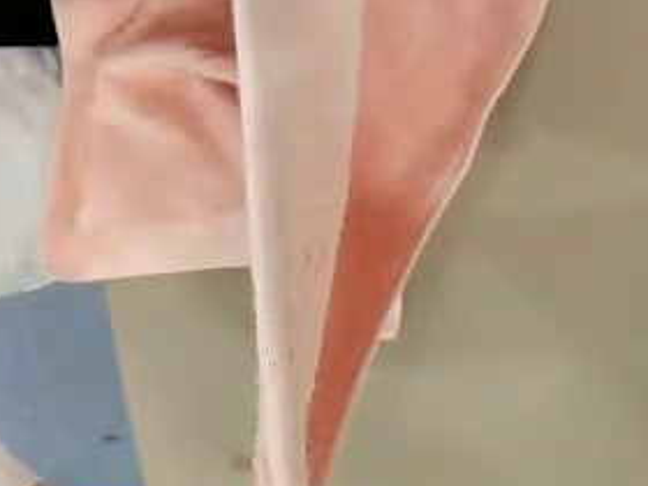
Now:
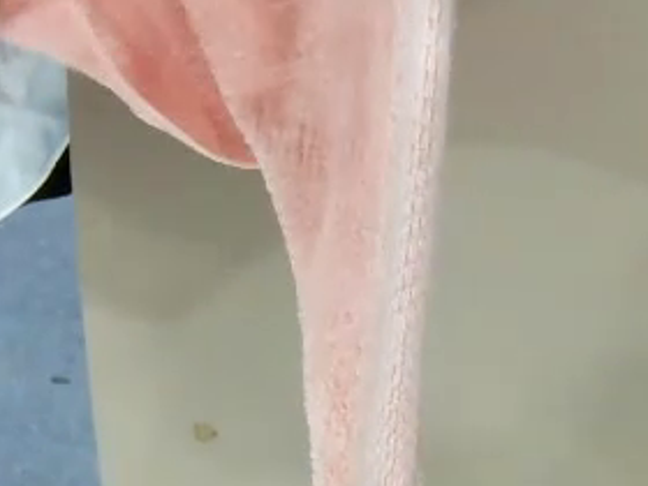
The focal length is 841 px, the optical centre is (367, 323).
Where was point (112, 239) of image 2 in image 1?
[135, 296]
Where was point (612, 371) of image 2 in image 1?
[596, 363]
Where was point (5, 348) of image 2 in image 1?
[54, 413]
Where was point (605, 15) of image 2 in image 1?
[545, 41]
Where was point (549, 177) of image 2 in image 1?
[515, 193]
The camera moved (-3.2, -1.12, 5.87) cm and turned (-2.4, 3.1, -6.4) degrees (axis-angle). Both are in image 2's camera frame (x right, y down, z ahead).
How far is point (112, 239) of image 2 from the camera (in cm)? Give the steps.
Match in image 1: (135, 296)
Lens distortion: too large to triangulate
Depth ≈ 61.2 cm
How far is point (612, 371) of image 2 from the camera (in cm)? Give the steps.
Match in image 1: (596, 363)
Lens distortion: too large to triangulate
Depth ≈ 54.1 cm
